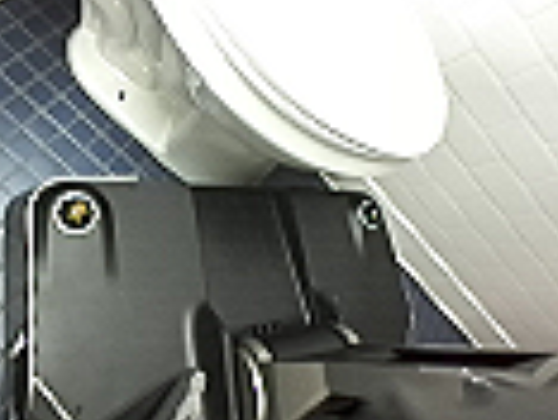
(1) Of the point at <355, 312> and the white toilet at pixel <150, 93>, which lies nearer to the camera?
[1] the point at <355, 312> [2] the white toilet at pixel <150, 93>
Solution: [1] the point at <355, 312>
(2) What's the range from the camera to the white tiled wall at pixel <555, 164>?
[1] 86.5 cm [2] 56.3 cm [3] 132.8 cm
Solution: [1] 86.5 cm
(3) Looking at this photo, what's the depth of the point at <21, 31>?
[1] 137.9 cm [2] 82.7 cm
Solution: [2] 82.7 cm
(4) How far back from the lens is the point at <541, 131>?
[1] 50.8 cm [2] 83.1 cm
Solution: [2] 83.1 cm
(5) The point at <73, 21> — depth?
[1] 288.7 cm [2] 89.6 cm [3] 160.9 cm
Solution: [2] 89.6 cm
(6) Along the viewing direction, how far away is the point at <126, 59>?
[1] 47.9 cm [2] 85.4 cm [3] 15.1 cm [4] 26.9 cm
Solution: [2] 85.4 cm
(7) Give me the depth of the point at <150, 31>.
[1] 79.0 cm [2] 393.2 cm [3] 230.3 cm [4] 134.9 cm
Solution: [1] 79.0 cm
